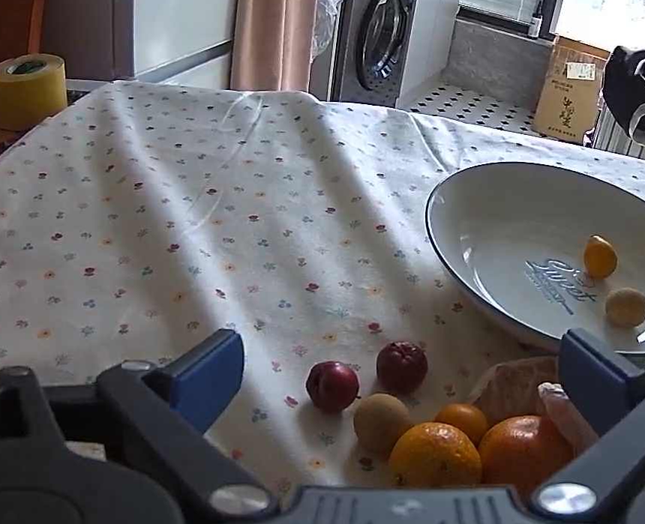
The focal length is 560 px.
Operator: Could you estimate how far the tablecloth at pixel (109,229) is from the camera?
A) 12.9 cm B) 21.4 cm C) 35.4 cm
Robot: C)
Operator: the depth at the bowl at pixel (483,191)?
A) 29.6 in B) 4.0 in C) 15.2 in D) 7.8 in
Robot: C)
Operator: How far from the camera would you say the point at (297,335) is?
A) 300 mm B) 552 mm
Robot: A)
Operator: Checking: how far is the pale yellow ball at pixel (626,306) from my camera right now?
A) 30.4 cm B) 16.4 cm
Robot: A)
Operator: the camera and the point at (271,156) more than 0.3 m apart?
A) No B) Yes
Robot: B)
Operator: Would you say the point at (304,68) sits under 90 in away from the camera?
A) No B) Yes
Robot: B)
